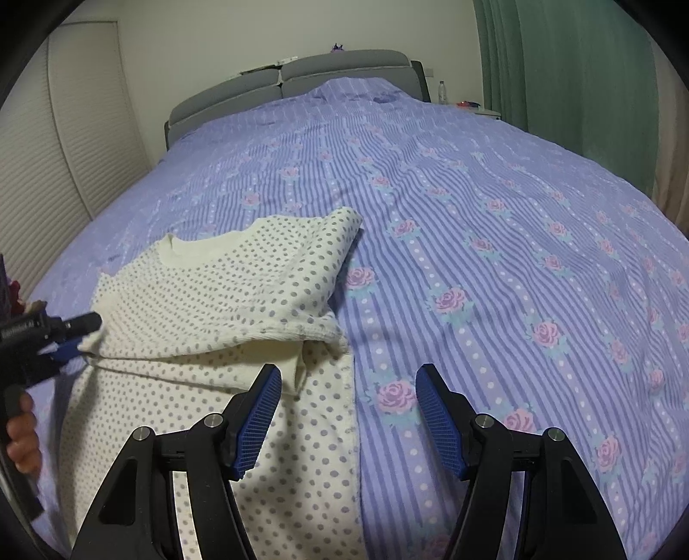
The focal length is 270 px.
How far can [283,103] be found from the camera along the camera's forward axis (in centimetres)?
116.4

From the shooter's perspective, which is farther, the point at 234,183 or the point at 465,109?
the point at 465,109

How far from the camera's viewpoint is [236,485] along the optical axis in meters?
0.10

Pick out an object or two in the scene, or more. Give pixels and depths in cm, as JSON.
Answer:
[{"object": "bedspread", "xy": [474, 216], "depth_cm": 21.3}]

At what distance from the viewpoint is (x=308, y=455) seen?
10.9cm

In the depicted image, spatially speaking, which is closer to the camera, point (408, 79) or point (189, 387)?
point (189, 387)

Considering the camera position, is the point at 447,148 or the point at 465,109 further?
the point at 465,109

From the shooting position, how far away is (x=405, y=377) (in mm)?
134

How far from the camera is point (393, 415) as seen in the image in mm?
122

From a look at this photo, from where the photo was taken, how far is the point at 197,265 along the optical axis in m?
0.22

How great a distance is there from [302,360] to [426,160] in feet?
0.98

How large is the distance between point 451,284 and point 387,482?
0.13 m

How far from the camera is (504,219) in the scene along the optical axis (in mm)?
205

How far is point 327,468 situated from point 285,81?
1.91 m

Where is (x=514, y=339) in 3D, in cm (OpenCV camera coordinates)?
(9.7, 2.6, 13.2)

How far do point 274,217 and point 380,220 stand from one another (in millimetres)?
107

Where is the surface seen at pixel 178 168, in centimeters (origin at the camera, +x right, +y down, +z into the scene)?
(-53.5, -39.6, 62.7)

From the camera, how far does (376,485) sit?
0.324 ft
